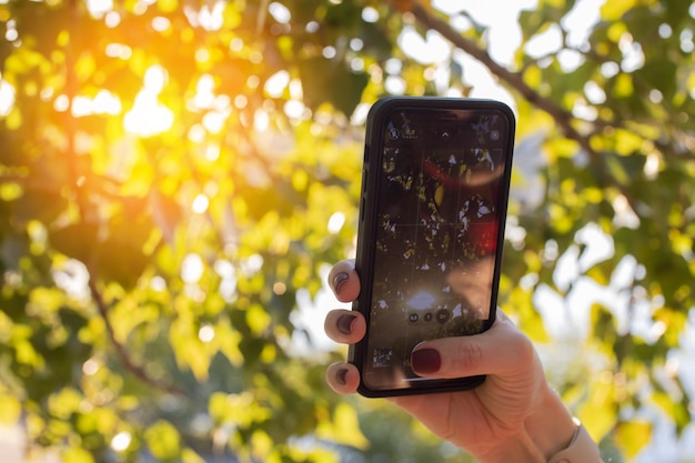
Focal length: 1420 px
Based on this photo, what's the distance between the black phone @ column 429, row 232 and the point at column 486, row 122? Answer in cm.
6.3
How far away does the black phone sit from the point where this was shot? Answer in cm.
72.3
Tell me the distance from the viewpoint to the point at column 489, row 350. Answer in cm.
72.1
How far is the point at column 382, row 386 from where the picture was taken? Answer in cm.
72.5
Give me the range from the camera to the point at column 483, row 292. Answer in cm.
74.0
Could you tell me how far apart the point at column 483, row 292 and the point at column 489, row 350 really are? Answer in cm.
3.4
Report the depth value at the point at column 486, row 122. Answer in cm.
72.6
